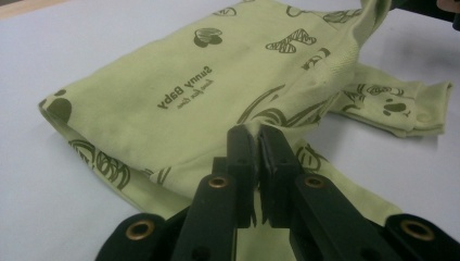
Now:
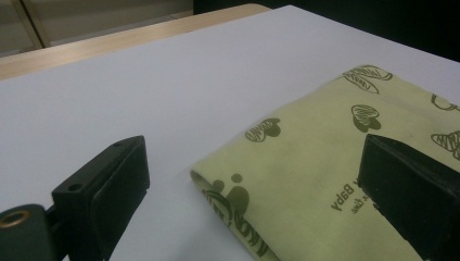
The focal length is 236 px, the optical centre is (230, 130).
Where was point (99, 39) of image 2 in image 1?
out of view
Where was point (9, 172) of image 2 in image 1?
out of view
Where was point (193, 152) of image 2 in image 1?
hidden
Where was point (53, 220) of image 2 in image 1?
on the gripper
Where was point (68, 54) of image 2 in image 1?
out of view
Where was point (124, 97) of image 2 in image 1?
out of view
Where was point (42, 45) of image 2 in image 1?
out of view
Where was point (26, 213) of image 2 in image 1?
on the gripper
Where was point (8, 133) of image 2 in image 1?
out of view
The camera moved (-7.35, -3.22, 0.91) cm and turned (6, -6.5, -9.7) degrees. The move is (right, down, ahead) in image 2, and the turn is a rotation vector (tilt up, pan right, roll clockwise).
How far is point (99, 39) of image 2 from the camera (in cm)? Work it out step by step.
Same point in image 1: out of view, so can't triangulate
Depth ≈ 36.1 cm
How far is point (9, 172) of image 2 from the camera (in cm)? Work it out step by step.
Same point in image 1: out of view, so can't triangulate
Depth ≈ 16.2 cm
